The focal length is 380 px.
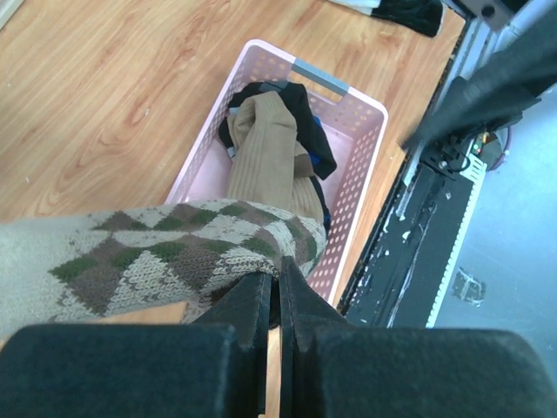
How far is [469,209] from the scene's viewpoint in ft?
1.991

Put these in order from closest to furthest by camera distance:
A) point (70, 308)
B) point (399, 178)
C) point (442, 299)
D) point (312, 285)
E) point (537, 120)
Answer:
point (70, 308), point (312, 285), point (442, 299), point (399, 178), point (537, 120)

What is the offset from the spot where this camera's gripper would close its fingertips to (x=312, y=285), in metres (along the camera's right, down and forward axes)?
(0.043, 0.075, 0.322)

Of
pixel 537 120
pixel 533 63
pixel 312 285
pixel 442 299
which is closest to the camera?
pixel 533 63

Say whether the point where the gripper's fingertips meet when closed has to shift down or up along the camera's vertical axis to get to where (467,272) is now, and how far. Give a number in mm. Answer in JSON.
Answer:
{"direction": "down", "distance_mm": 78}

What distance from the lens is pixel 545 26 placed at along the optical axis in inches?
4.62

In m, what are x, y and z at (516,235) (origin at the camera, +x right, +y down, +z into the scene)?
(0.399, 0.045, 0.623)

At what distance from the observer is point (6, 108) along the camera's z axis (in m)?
0.452

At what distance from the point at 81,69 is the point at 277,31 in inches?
11.53

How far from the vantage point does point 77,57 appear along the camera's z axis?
494 mm

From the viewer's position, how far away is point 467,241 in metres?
0.591

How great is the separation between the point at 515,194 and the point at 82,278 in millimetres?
716

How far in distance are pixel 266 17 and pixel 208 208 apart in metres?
0.536

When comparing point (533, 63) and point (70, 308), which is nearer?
point (70, 308)

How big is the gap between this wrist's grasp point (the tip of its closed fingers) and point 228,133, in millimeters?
361

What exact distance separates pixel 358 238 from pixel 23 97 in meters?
0.472

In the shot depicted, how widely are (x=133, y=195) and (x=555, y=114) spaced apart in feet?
2.594

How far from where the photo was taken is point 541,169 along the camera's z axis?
0.681 m

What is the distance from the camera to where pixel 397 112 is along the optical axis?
0.621 metres

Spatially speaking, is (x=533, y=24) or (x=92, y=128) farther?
(x=92, y=128)

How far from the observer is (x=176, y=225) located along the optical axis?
137 millimetres

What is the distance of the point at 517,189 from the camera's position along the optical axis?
650 mm

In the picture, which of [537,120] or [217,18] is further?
[537,120]

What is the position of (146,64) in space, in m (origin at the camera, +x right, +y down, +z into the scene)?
(-0.182, -0.199, 0.519)

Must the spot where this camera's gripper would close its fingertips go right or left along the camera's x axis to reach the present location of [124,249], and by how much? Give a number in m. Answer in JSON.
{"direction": "left", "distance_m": 0.048}

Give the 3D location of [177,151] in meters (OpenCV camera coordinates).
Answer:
(-0.133, -0.075, 0.499)

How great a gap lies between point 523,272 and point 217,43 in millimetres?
605
